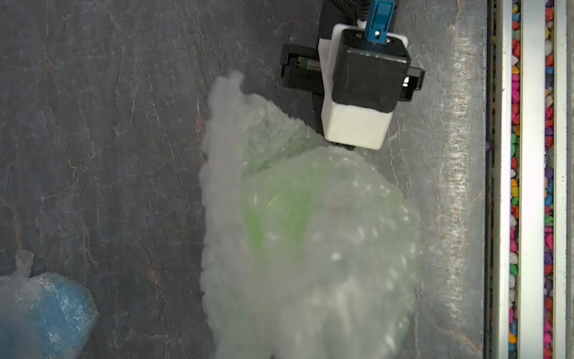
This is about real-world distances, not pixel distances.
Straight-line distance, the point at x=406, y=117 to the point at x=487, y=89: 8 cm.
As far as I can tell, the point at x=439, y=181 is 30 cm from the camera.
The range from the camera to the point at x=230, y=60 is 33 cm.
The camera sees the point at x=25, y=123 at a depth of 38 cm.
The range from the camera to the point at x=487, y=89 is 29 cm.
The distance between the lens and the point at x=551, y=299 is 28 cm.
